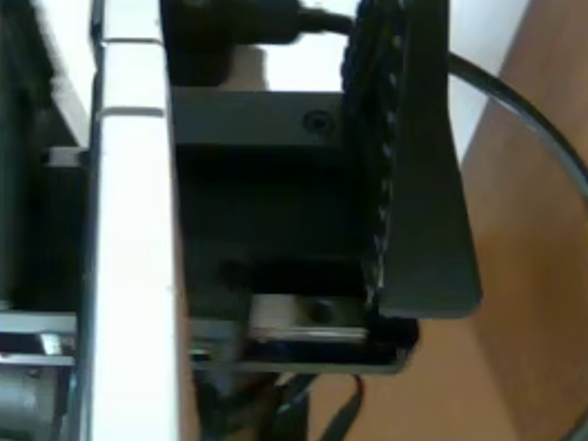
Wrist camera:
Tell me the distance between the camera and the spot at (x=283, y=203). (Unit: meters)
0.177
Next: the spot at (x=326, y=321) or the spot at (x=435, y=348), which is closer to the camera?
spot at (x=326, y=321)
Find the distance between the spot at (x=283, y=203) and the spot at (x=484, y=379). (Unit: meters)
0.811
Compute the depth difference, the spot at (x=286, y=308) minus the spot at (x=455, y=223). (Unit: meters)
0.025
How far does the camera sit from the spot at (x=361, y=315) in meters?
0.166
For this image, determine the depth of the spot at (x=484, y=379). (Unit: meters)
0.933
